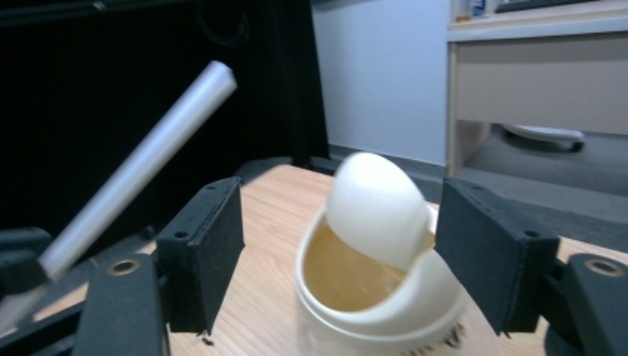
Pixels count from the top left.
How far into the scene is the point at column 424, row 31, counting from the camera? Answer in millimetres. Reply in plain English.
1390 mm from the camera.
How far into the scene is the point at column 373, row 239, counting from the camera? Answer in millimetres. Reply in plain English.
207 mm from the camera.
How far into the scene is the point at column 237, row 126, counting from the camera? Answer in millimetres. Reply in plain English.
1705 mm from the camera.
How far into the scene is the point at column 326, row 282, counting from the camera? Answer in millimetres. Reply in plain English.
266 mm from the camera.
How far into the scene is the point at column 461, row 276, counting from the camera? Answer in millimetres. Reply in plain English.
88 mm from the camera.
